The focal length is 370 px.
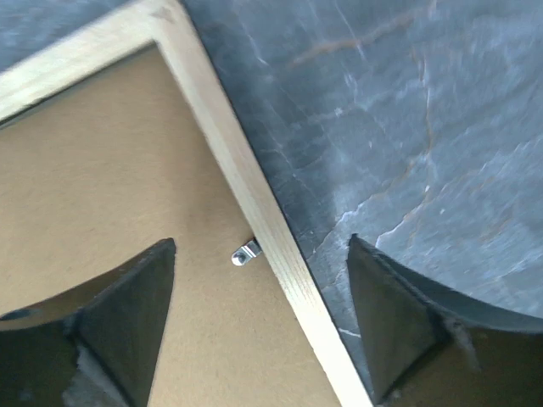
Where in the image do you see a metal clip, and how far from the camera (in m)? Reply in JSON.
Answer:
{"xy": [247, 252], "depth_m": 0.184}

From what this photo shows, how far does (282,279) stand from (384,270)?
7.2 centimetres

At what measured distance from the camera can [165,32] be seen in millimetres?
140

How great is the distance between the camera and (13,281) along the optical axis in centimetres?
18.4

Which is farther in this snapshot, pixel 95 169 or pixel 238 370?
pixel 238 370

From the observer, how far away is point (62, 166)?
171 mm

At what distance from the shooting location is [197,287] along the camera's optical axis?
18.9 cm

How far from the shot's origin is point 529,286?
7.79 inches

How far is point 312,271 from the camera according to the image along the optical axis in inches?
7.47

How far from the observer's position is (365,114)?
172mm

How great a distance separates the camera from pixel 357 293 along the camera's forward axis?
13.5 centimetres

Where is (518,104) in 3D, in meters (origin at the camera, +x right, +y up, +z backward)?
(0.117, 0.047, -0.174)

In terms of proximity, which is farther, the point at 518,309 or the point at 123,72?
the point at 518,309

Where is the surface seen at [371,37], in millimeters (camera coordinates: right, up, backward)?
(44, 74, -164)

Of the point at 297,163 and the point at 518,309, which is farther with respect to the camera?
the point at 518,309

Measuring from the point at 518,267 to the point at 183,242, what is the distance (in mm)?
176

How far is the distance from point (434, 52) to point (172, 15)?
0.378 feet

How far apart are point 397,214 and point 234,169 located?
0.283 ft
